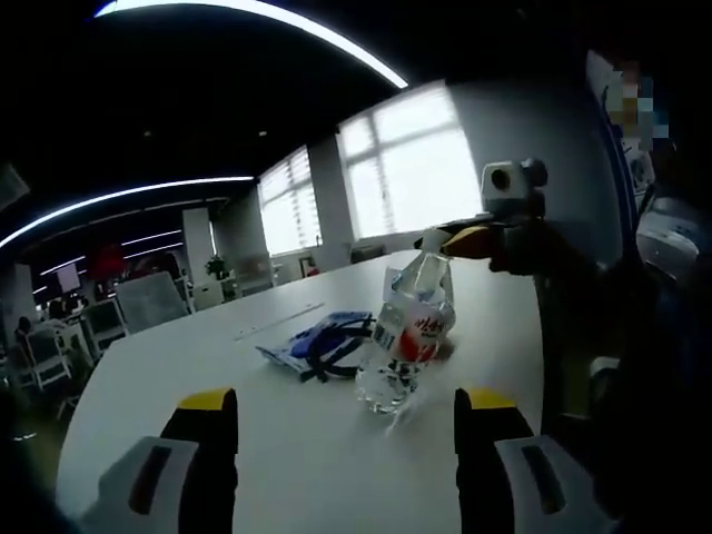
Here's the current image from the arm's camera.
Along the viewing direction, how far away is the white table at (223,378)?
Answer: About 0.32 m
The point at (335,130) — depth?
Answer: About 2.96 m
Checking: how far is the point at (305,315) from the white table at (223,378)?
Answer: About 0.32 m
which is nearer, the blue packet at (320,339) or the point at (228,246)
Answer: The blue packet at (320,339)
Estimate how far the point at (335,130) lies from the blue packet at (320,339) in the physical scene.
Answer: About 3.49 m
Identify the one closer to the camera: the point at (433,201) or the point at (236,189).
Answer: The point at (433,201)
